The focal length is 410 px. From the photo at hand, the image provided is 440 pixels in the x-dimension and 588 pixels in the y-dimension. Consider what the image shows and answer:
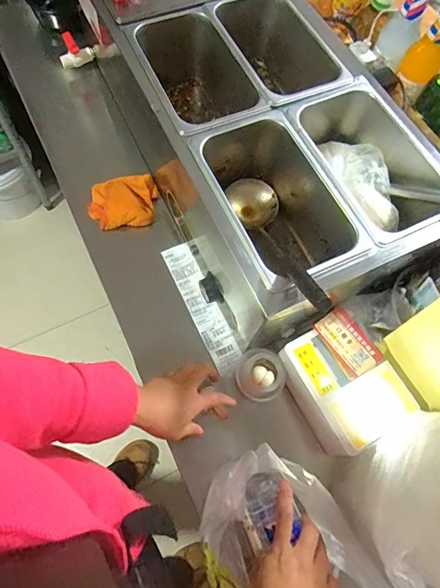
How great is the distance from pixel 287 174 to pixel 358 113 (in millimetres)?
156

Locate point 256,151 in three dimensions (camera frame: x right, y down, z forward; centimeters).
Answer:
(6.0, -23.3, 65.8)

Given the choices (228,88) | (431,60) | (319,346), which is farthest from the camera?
(228,88)

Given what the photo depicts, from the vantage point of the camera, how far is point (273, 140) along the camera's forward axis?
2.108ft

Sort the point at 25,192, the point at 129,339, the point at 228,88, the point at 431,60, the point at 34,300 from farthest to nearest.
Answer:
the point at 34,300 → the point at 25,192 → the point at 129,339 → the point at 228,88 → the point at 431,60

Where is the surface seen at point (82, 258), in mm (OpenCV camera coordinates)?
(-661, -171, 1951)

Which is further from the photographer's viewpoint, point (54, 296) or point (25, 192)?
point (54, 296)

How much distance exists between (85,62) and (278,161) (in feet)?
1.883

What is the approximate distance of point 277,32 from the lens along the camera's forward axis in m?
0.776

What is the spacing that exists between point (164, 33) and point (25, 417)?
644mm

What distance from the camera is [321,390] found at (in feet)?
1.996

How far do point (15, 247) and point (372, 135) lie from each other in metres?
1.614

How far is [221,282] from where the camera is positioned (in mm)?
683

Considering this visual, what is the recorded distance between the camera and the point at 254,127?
0.608 metres

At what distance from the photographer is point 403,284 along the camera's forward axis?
695mm

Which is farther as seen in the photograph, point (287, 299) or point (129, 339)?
point (129, 339)

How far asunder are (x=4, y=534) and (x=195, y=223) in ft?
2.228

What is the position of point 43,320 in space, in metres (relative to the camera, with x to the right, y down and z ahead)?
(-0.885, 0.128, 2.058)

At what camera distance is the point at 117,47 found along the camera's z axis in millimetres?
914

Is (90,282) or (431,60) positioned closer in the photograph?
(431,60)

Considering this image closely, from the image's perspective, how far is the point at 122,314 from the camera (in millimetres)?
1257

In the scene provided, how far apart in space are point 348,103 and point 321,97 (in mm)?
54

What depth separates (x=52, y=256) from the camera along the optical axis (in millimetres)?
1886
